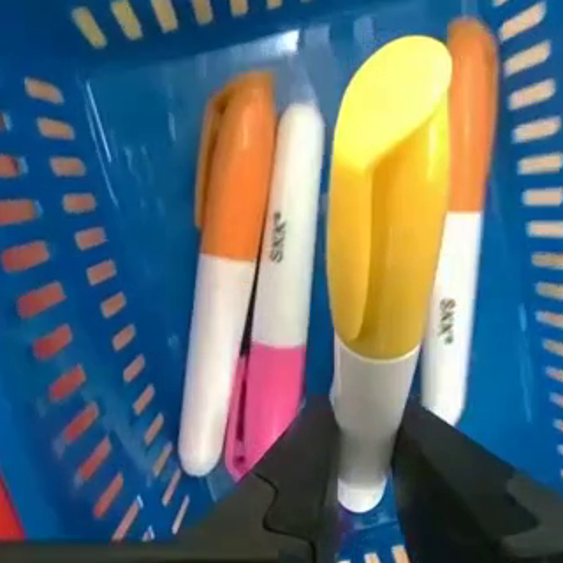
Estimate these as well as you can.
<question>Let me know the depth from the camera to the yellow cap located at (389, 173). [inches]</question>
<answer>Roughly 2.4 in.</answer>
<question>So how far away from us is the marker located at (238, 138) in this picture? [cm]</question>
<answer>Roughly 11.6 cm.</answer>
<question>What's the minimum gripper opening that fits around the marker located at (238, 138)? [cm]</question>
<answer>Roughly 1.2 cm.</answer>
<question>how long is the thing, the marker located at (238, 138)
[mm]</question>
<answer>Roughly 87 mm.</answer>
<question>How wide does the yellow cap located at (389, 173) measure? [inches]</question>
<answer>Roughly 0.5 in.</answer>
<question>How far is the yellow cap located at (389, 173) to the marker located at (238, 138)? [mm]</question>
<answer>Roughly 64 mm.</answer>
